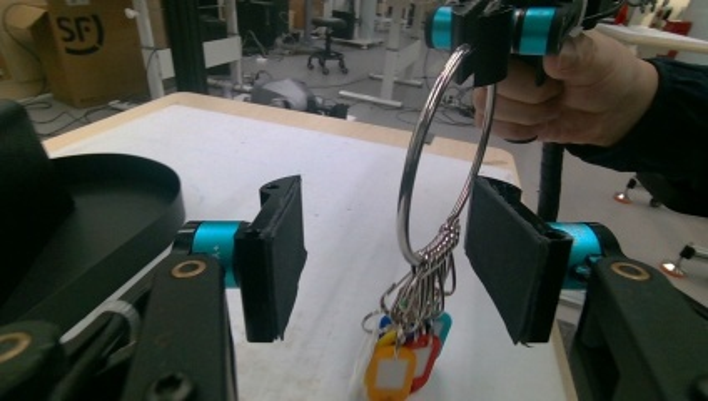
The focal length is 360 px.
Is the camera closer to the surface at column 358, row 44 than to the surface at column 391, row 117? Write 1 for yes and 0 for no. 0
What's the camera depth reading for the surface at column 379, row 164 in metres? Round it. 0.4 metres
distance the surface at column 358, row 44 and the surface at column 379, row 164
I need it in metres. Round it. 4.1 metres
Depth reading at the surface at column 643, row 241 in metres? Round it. 1.6 metres
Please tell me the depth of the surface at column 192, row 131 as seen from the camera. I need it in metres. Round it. 0.5 metres
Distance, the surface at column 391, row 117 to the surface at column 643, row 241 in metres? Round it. 1.5 metres
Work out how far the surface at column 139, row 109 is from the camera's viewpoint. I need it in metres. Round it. 0.6 metres
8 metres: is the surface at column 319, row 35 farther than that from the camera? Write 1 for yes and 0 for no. 0
